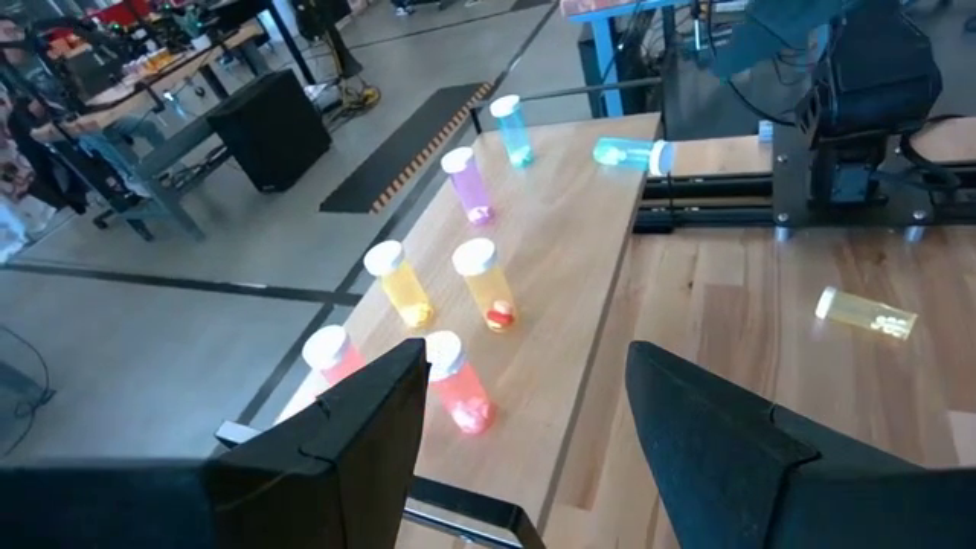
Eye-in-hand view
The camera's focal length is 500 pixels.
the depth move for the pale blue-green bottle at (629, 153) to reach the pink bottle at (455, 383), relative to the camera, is closer
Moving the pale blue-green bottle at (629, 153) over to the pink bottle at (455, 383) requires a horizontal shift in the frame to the left.
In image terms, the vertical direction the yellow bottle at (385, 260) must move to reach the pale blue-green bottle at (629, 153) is up.
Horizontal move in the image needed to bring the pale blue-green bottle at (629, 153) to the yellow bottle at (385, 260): left.
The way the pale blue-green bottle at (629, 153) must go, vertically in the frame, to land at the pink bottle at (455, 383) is down.
